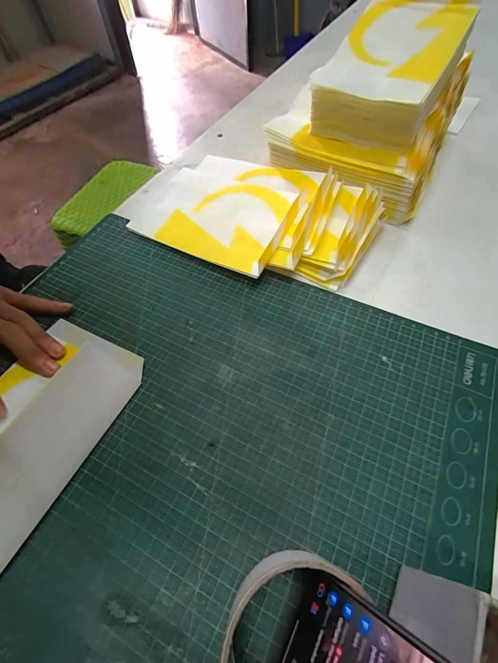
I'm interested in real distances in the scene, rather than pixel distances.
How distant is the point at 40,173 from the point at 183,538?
88.41 inches

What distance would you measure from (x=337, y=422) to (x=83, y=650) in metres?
0.21

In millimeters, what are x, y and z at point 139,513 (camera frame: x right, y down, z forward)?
(-76, 127, 209)

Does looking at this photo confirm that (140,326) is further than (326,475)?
Yes

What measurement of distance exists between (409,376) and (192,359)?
188 millimetres

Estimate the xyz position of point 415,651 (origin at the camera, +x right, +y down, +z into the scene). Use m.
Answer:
(0.064, 0.122, 0.115)

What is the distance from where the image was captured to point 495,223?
0.35m

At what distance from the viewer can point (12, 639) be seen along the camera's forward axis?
0.583 feet

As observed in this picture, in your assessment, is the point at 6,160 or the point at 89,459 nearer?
the point at 89,459

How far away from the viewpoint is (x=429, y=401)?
244 millimetres

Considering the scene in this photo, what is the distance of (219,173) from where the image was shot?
37.5cm

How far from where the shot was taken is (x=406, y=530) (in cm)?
19.9

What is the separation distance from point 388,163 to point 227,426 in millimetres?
316

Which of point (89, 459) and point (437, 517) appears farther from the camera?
point (89, 459)

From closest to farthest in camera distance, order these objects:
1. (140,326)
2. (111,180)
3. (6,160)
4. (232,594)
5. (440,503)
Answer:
(232,594) < (440,503) < (140,326) < (111,180) < (6,160)

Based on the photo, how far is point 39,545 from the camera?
0.20 meters

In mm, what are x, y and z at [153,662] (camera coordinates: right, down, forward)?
(-55, 189, 171)

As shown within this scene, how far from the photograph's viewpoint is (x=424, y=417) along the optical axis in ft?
0.78

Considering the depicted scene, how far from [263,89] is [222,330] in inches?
18.20

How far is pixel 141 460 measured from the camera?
0.745 ft

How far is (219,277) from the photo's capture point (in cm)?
31.7

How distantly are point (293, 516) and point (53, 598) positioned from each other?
0.518ft

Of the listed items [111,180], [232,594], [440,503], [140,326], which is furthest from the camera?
[111,180]
